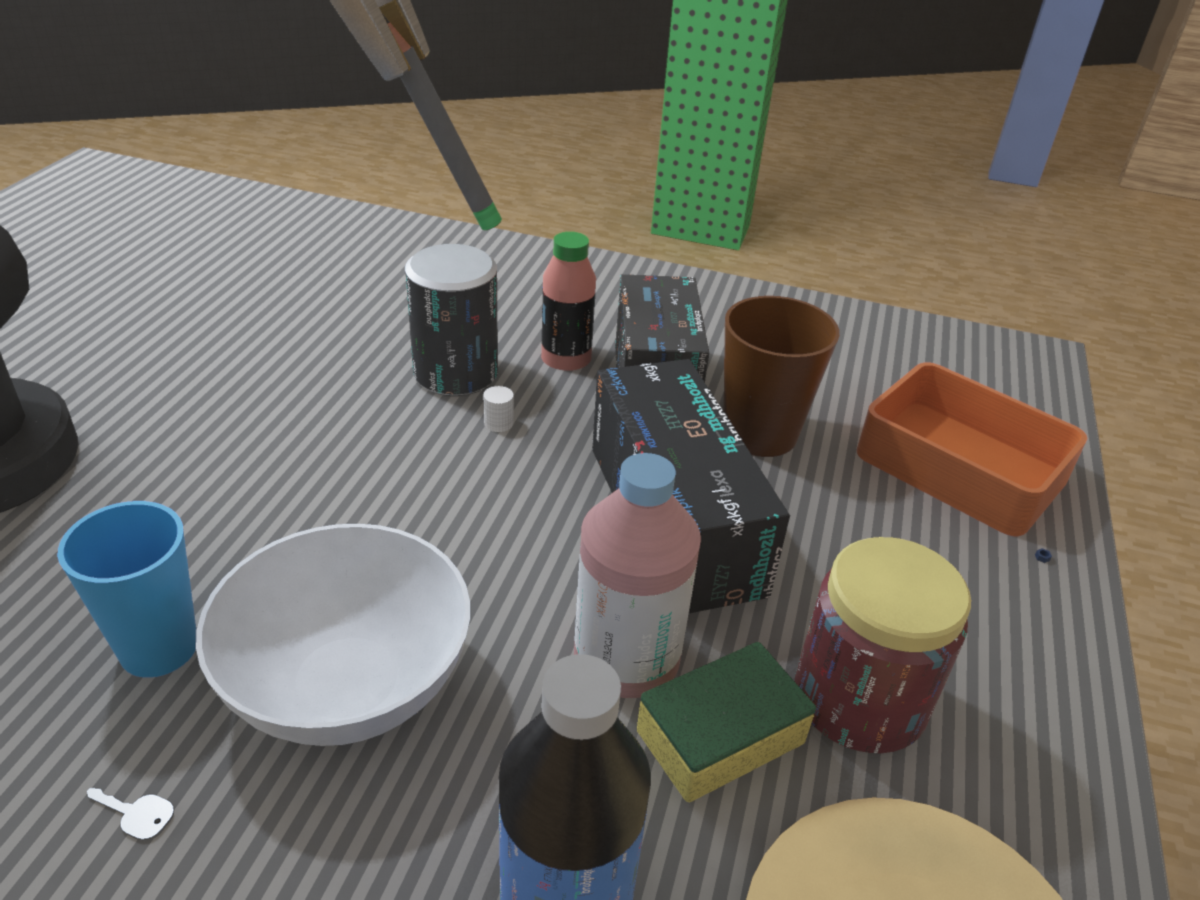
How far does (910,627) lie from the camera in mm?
526

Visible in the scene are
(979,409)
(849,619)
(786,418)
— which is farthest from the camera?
(979,409)

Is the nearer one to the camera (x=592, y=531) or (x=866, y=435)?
(x=592, y=531)

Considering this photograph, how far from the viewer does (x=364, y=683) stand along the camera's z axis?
60.4cm

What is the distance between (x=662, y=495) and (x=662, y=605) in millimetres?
69

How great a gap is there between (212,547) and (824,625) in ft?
1.382

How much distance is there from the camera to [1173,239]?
2.829 m

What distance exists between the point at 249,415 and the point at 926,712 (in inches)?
22.13

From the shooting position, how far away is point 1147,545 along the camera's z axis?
1812 mm

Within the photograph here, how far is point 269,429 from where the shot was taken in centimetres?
79.5

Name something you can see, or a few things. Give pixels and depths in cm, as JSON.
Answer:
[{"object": "marker", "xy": [447, 137], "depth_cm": 56.6}]

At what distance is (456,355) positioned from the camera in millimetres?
814

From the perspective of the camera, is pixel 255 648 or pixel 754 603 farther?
pixel 754 603

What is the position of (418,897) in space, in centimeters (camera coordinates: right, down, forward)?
(-9.3, 23.0, 50.7)

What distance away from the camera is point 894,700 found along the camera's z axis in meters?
0.551

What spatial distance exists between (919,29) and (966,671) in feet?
12.056

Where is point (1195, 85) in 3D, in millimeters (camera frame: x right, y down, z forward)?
(1737, -1063, 2874)

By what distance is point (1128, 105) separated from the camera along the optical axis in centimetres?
371.6
